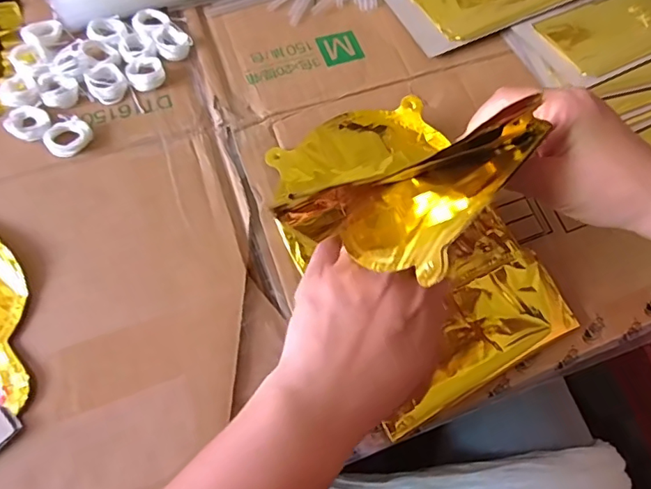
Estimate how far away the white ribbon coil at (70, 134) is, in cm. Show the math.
Edge pixels: (50, 152), (86, 122)
Physical size ≈ 3.4 cm
Size in the image = sqrt((86 - 50)^2 + (152 - 122)^2) = 47 px
Focal length ≈ 520 px
Distance = focal length * physical size / size in the image = 520 * 3.4 / 47 = 37.6 cm
